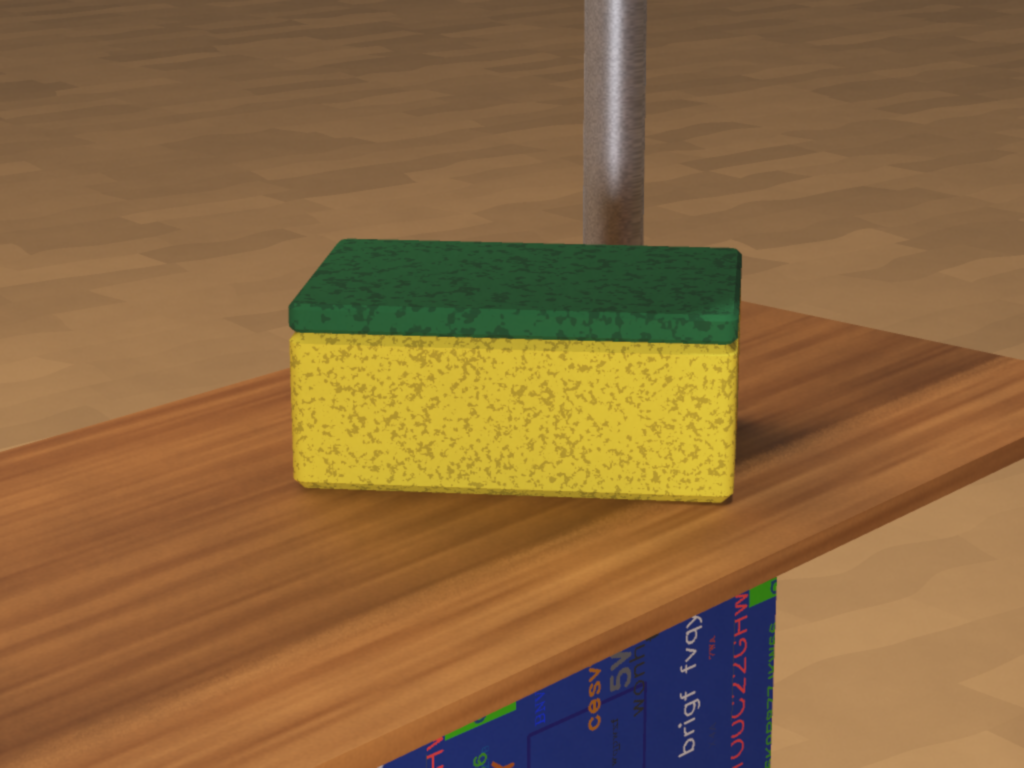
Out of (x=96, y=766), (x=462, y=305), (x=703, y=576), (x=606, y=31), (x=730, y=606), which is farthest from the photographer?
(x=606, y=31)

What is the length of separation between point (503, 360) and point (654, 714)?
9.3 cm

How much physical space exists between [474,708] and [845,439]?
0.15 meters

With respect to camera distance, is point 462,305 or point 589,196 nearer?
point 462,305

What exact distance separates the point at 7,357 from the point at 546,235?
476mm

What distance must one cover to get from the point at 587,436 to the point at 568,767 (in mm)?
73

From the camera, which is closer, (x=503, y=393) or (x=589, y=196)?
(x=503, y=393)

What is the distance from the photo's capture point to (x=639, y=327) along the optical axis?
0.45 metres

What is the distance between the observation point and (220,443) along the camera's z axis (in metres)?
0.49

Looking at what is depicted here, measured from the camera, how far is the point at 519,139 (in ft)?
6.96

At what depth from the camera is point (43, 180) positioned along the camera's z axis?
6.397ft

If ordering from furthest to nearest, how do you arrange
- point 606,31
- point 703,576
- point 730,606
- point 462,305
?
point 606,31 → point 730,606 → point 462,305 → point 703,576

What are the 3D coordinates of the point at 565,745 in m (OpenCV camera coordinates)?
(0.011, 0.075, 0.476)

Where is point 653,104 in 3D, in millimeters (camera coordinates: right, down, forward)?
(142, -281, 2297)

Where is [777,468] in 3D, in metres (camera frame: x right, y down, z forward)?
(0.056, 0.018, 0.479)

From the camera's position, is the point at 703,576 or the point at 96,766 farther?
the point at 703,576

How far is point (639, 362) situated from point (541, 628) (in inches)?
2.87

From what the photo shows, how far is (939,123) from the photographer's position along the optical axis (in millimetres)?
2195

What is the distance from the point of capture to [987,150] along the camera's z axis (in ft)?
6.79

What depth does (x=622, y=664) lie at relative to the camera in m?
0.48

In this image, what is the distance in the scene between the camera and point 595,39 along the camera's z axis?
0.61 meters

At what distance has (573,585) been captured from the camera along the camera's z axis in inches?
16.41

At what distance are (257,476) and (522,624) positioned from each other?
0.10 metres
